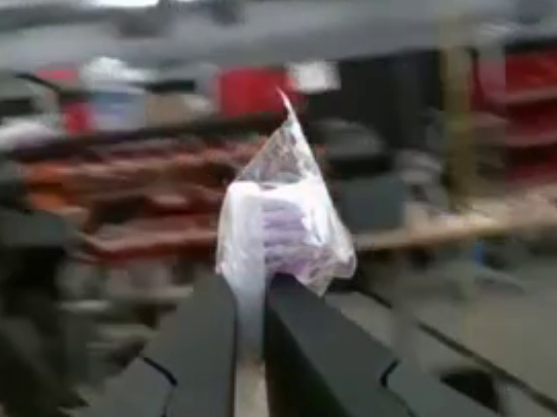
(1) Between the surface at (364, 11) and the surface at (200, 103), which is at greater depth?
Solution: The surface at (364, 11).
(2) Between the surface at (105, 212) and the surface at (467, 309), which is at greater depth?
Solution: The surface at (467, 309).
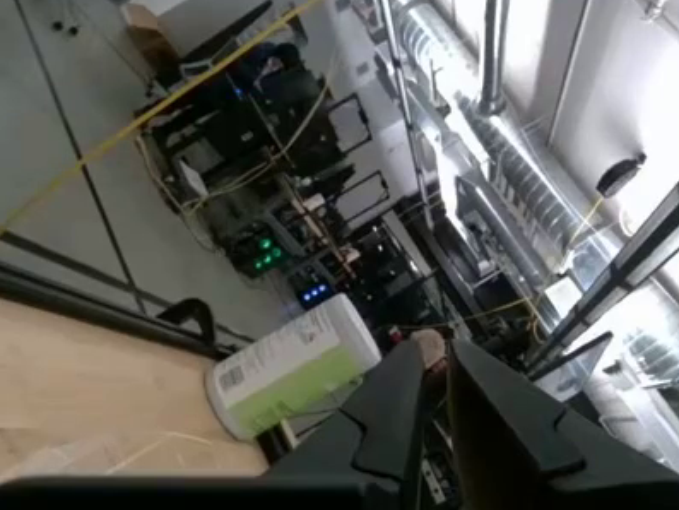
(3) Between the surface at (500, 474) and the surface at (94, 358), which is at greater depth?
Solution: The surface at (94, 358).
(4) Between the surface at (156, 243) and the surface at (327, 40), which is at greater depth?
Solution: The surface at (327, 40).
